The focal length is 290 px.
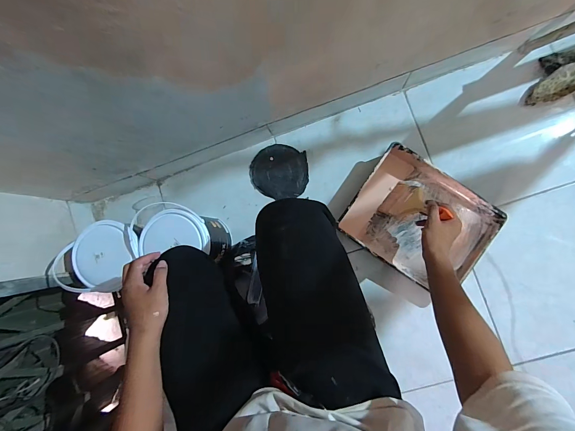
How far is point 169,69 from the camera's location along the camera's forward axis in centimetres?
48.5

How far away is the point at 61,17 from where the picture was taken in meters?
0.349

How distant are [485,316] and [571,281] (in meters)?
0.221

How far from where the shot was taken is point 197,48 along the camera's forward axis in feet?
1.499

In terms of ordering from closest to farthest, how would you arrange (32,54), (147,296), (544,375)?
(32,54) → (147,296) → (544,375)

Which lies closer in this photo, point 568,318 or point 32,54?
point 32,54

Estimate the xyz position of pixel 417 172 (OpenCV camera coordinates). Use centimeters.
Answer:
(35.4, -11.8, 79.2)

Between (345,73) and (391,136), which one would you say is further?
(391,136)

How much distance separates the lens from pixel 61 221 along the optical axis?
836 millimetres

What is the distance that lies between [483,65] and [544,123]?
0.221 meters

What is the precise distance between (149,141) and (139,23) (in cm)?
36.7

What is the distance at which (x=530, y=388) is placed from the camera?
1.024 feet

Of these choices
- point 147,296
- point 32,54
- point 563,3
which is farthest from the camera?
point 563,3

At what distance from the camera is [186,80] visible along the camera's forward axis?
526mm

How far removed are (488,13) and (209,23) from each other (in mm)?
571

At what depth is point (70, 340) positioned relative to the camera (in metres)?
0.791

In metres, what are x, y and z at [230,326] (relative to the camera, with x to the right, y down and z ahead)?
(-0.117, 0.228, 0.598)

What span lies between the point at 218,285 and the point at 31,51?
0.460 m

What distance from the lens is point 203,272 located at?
1.947ft

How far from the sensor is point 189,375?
1.750 ft

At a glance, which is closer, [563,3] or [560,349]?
[563,3]

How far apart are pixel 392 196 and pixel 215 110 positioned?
0.504 m

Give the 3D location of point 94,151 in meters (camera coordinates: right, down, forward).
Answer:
(-0.434, -0.145, 0.655)
